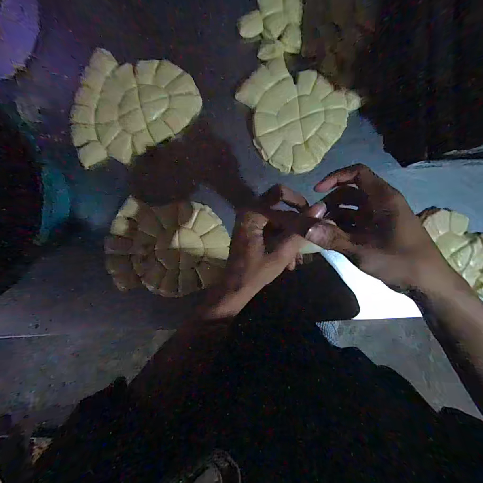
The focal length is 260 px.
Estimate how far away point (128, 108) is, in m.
0.444
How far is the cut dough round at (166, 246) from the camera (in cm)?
47.3
